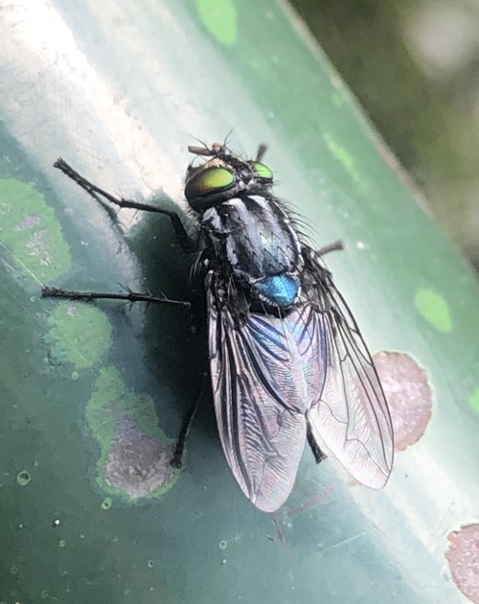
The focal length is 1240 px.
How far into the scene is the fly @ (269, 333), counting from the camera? 3.8 centimetres.
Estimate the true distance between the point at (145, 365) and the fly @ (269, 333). 0.5 centimetres.
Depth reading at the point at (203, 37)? 3.8 centimetres.
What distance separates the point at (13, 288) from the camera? 3.3 centimetres.
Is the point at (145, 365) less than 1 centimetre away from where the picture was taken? Nope.
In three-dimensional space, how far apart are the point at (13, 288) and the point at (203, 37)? 1.1 centimetres.
